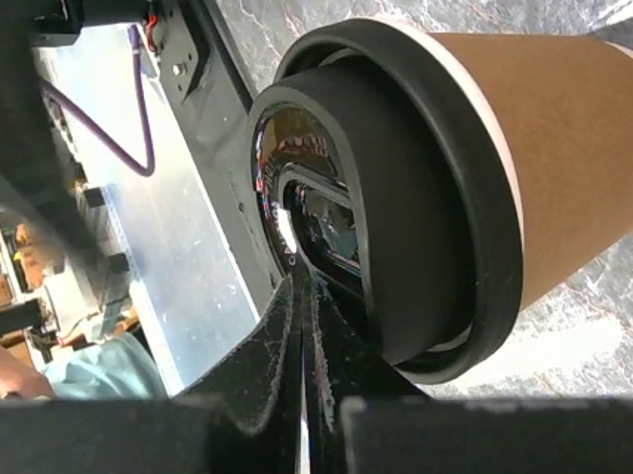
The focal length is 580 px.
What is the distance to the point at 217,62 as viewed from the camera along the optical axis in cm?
40.2

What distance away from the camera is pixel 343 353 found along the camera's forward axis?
96 mm

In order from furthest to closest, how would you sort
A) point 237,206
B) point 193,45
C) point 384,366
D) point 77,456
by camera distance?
point 237,206 → point 193,45 → point 384,366 → point 77,456

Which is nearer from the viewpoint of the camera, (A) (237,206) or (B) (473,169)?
(B) (473,169)

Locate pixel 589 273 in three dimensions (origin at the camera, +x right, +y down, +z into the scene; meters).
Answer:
(0.096, 0.013, 0.204)

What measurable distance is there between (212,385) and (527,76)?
9.0 cm

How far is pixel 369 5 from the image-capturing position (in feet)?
0.846

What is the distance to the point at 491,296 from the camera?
11.1 cm

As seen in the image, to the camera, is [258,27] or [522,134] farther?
[258,27]

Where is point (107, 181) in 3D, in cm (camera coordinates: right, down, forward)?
(-29.3, -7.8, 80.7)

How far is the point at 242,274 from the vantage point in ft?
1.545

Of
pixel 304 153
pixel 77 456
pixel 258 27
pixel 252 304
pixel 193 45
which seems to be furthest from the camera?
pixel 252 304

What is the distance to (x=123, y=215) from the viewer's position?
78.0cm

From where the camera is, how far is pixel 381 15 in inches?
10.00

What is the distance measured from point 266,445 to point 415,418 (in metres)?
0.016

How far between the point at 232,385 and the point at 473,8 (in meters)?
0.181

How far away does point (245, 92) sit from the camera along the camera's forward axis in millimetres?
390

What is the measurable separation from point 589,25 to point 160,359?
76.9 cm

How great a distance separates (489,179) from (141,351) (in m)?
1.102

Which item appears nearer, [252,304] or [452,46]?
[452,46]

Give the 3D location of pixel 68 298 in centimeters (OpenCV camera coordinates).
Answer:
(-44.5, 11.0, 104.3)

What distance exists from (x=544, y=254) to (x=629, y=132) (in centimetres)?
4.8

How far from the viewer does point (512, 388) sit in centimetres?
25.4
